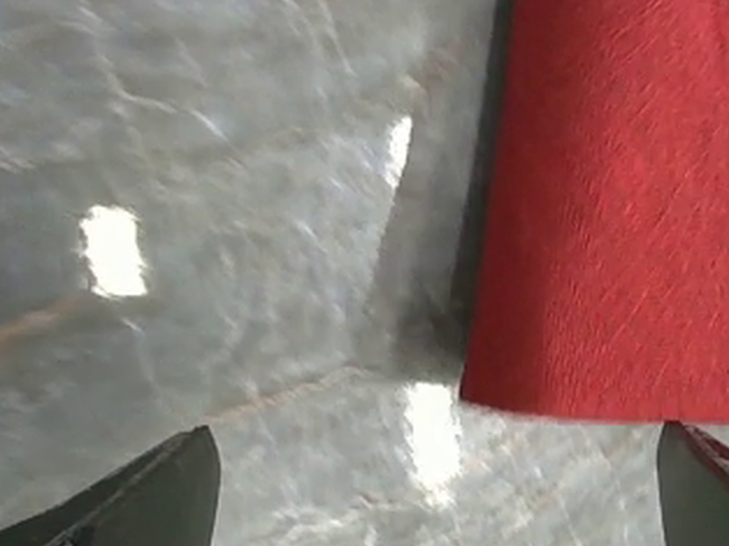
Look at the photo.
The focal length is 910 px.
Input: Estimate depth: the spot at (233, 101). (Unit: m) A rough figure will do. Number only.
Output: 0.18
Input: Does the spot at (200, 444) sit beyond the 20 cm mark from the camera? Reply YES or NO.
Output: NO.
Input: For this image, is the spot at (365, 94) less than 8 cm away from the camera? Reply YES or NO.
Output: NO.
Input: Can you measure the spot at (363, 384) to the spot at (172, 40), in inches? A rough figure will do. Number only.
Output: 3
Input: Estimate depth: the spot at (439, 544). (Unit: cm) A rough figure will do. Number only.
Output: 22
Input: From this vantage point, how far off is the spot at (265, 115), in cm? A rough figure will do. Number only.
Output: 18
